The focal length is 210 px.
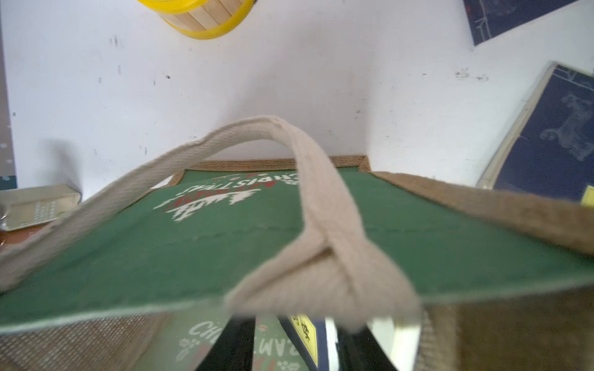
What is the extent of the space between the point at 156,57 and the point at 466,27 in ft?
1.278

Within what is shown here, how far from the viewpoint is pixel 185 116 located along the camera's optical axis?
11.80 inches

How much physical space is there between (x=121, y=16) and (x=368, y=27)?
34.5 centimetres

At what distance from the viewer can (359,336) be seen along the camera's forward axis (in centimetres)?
6.8

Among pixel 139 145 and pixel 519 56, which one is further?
pixel 139 145

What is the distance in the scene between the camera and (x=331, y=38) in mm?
249

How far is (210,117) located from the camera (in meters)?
0.292

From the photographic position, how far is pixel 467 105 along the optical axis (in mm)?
231

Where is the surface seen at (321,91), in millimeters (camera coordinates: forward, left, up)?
(259, -33, 106)

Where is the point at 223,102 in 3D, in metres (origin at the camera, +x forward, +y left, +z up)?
(0.285, 0.098, 0.103)

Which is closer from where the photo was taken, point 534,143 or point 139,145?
point 534,143

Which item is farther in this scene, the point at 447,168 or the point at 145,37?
the point at 145,37

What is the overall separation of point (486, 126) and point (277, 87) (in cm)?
24.3

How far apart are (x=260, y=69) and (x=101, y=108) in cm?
26.7

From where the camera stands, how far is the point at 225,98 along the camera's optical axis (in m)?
0.284

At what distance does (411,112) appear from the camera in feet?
0.796

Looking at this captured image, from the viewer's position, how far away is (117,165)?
334 millimetres
